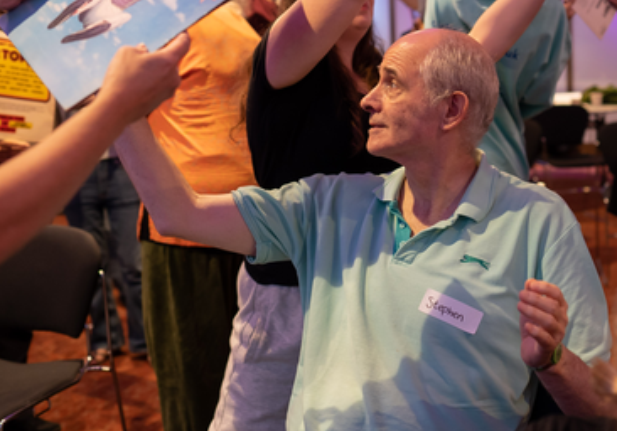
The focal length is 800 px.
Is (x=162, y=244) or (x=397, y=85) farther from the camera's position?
(x=162, y=244)

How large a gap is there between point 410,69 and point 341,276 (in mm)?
431

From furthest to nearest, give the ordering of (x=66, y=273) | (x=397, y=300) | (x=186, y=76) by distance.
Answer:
(x=66, y=273)
(x=186, y=76)
(x=397, y=300)

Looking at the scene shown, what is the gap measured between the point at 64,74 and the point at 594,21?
6.04ft

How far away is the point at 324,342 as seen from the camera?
1.55 meters

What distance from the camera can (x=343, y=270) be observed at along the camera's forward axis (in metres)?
1.57

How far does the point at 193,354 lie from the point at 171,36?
1456 millimetres

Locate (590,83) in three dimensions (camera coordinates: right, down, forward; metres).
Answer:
(4.16, -1.94, 11.34)

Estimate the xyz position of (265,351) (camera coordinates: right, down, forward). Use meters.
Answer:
(-0.09, 0.30, 1.80)

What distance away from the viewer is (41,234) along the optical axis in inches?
113

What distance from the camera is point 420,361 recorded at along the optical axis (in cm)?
143

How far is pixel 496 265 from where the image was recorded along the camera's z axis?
4.74 ft

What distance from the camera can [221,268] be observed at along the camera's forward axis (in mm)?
2434

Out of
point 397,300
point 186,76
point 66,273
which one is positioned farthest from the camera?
point 66,273

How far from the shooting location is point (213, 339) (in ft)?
8.06

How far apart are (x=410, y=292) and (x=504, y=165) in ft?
2.50

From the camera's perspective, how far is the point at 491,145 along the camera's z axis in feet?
6.79

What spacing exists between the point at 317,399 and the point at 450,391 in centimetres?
25

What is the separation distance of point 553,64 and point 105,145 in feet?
5.34

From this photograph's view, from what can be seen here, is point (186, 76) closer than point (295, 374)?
No

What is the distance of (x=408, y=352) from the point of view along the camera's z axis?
143 centimetres

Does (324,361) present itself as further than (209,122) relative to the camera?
No

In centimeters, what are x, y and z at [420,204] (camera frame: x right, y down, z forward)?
(23, -2, 159)
